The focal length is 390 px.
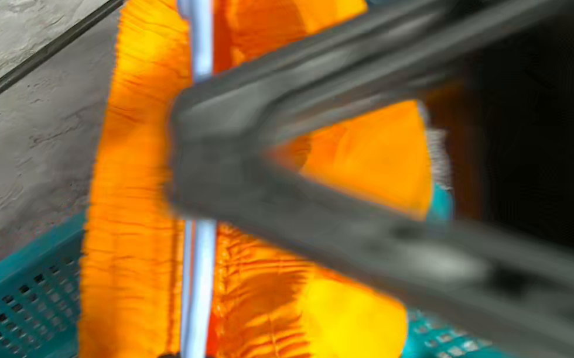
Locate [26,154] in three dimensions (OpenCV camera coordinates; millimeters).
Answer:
(-260, -23, 346)

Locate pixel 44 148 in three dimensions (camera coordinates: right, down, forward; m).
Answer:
(-0.246, -0.029, 0.354)

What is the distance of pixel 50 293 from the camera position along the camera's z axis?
0.24 m

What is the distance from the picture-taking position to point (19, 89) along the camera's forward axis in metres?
0.38

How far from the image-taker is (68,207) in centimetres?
33.5

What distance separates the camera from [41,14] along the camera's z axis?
0.43 m

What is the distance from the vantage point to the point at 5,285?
20.6 centimetres

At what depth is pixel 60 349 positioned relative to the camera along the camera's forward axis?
0.28m

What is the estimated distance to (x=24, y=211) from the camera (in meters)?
0.32

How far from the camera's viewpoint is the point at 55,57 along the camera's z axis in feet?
1.34

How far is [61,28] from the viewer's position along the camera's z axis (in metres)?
0.43
